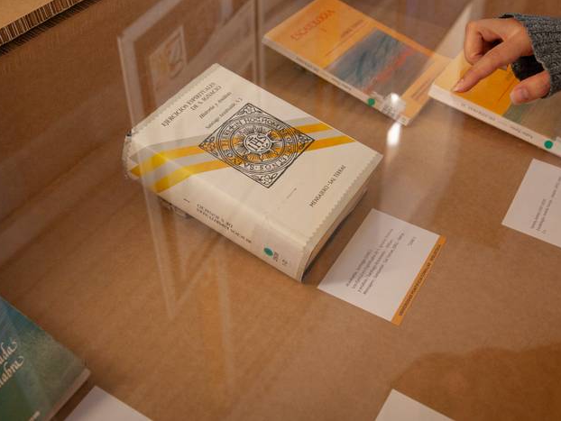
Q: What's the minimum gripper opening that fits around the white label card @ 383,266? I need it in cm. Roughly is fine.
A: Maybe 8 cm.
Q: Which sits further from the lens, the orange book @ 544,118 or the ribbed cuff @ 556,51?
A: It's the orange book.
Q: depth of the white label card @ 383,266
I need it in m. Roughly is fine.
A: The white label card @ 383,266 sits about 0.78 m away.
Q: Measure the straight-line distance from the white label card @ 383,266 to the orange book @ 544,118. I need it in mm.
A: approx 268 mm
